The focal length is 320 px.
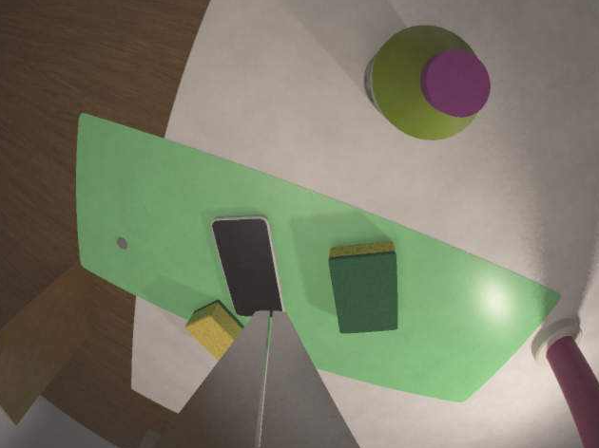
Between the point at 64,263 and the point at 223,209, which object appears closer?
the point at 223,209

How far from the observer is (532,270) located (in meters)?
0.32

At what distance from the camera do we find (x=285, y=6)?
9.81 inches

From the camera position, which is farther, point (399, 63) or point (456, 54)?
point (399, 63)

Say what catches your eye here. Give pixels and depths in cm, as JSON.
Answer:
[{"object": "coin", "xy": [122, 243], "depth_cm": 39.8}, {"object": "phone", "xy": [249, 263], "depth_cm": 36.7}, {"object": "sponge", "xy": [365, 287], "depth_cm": 33.3}, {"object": "bottle", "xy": [440, 83], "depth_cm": 11.5}]

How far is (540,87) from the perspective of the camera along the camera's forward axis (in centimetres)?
23.6

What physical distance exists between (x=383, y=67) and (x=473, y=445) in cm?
77.2

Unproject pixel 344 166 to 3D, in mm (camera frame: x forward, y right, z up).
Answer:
(310, 45, 57)

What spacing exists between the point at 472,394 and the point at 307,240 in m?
0.41

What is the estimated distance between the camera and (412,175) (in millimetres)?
302

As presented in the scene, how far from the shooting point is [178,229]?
373mm

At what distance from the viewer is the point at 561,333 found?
33.2 cm

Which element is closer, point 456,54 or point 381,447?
point 456,54

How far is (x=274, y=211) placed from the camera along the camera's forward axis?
1.122ft

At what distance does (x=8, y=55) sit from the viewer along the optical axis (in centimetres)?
100.2

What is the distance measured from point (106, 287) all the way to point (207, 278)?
1.50 m

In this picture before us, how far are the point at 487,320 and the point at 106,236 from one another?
0.55 metres

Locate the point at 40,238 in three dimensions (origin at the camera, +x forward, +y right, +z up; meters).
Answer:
(1.480, -1.581, -0.090)
